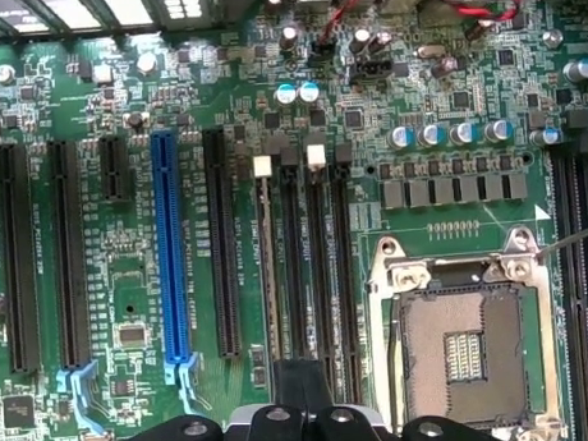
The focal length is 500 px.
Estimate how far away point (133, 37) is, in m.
0.21
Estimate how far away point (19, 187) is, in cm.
19.8
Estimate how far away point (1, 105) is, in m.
0.20
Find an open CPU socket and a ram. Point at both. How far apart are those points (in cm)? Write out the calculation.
Open CPU socket: at (460, 344), depth ≈ 20.7 cm
Ram: at (269, 255), depth ≈ 20.4 cm
Offset across the image ≈ 8.8 cm
Depth offset = 20.7 − 20.4 = 0.3 cm
Straight-line distance = √(offset across the image² + depth offset²) = √(8.8² + 0.3²) = 8.8 cm
